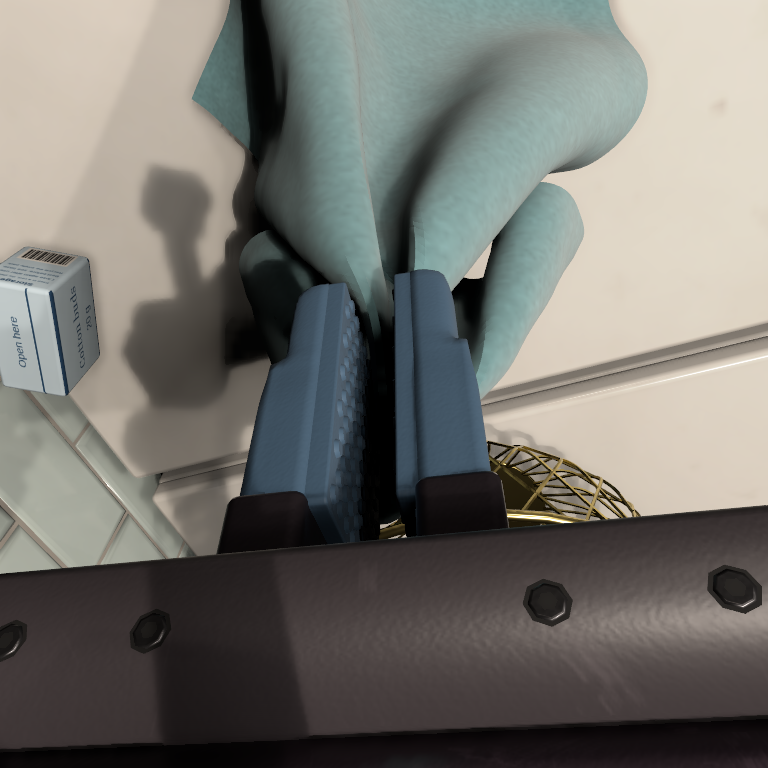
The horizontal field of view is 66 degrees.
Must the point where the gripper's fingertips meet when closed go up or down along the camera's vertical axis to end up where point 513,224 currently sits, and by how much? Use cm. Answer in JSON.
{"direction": "up", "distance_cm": 4.2}

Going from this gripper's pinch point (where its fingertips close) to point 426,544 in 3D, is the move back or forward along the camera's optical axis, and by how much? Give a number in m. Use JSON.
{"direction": "back", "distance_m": 0.064}

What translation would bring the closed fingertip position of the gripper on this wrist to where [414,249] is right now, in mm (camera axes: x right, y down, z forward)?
(6, -22, 3)

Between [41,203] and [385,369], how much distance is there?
318mm

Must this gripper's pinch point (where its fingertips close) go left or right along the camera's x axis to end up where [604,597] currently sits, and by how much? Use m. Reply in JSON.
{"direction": "right", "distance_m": 0.021}

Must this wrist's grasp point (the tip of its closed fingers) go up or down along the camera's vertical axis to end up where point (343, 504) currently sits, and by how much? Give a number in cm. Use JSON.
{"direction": "down", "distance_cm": 2.7}

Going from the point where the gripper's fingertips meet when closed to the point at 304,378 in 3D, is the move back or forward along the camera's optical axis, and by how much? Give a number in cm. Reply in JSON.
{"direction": "back", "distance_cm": 3.2}

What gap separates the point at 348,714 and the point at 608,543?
32 mm

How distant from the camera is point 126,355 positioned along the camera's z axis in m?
0.407

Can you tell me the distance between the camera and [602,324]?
14.77 inches

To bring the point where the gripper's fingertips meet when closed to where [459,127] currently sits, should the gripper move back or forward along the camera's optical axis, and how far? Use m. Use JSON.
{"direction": "forward", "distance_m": 0.038}

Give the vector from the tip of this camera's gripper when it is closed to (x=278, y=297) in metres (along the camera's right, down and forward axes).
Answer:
(-0.035, -0.019, 0.060)

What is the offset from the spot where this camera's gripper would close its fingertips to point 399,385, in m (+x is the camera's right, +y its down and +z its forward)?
(0.002, 0.009, -0.036)

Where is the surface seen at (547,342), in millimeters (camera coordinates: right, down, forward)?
(106, -27, 385)

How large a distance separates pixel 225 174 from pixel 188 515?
29.1 centimetres

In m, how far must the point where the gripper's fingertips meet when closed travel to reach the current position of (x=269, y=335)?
0.070

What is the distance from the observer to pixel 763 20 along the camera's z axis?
0.916 ft

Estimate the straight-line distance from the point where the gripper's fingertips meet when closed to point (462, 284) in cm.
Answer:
9.8

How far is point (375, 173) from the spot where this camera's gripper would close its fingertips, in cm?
7.8

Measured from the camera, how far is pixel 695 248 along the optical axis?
344 millimetres
